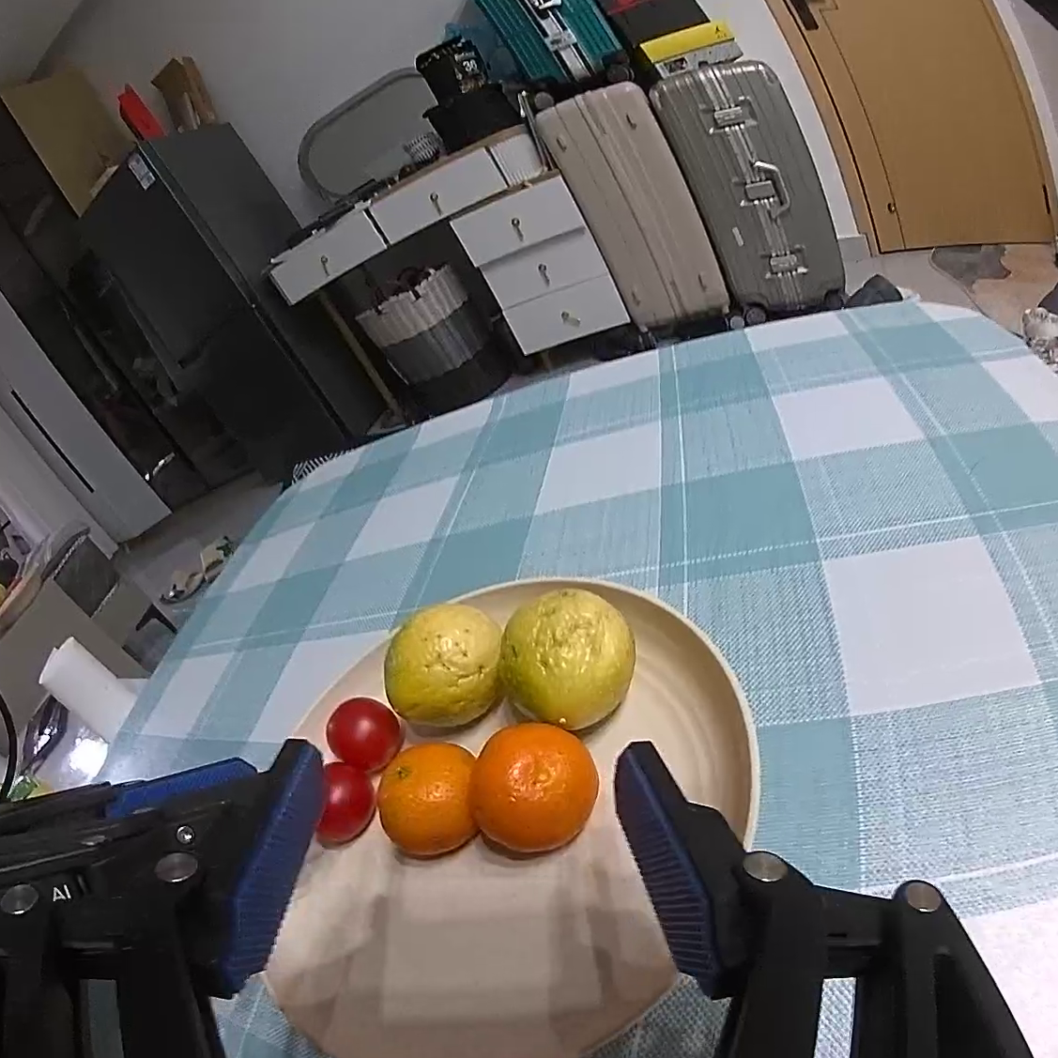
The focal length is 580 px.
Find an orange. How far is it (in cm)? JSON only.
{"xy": [533, 790], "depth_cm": 16.3}
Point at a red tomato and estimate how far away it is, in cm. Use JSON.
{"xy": [350, 794], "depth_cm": 21.4}
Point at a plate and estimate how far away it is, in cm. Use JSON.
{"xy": [470, 969], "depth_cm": 16.1}
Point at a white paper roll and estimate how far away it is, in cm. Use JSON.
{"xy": [74, 676], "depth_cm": 55.7}
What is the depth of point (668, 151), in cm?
101.2
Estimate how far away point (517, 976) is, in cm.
15.2
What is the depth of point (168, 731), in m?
0.369
